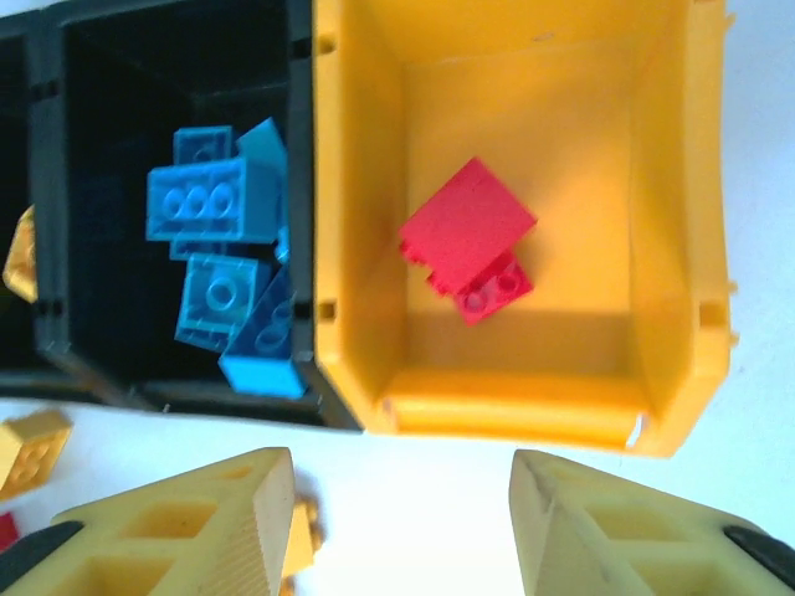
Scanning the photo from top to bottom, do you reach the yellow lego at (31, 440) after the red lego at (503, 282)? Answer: yes
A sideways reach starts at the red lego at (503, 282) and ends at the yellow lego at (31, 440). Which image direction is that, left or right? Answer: left
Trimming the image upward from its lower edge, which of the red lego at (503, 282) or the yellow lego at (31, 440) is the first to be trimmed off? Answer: the yellow lego
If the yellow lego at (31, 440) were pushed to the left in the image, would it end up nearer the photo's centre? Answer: no
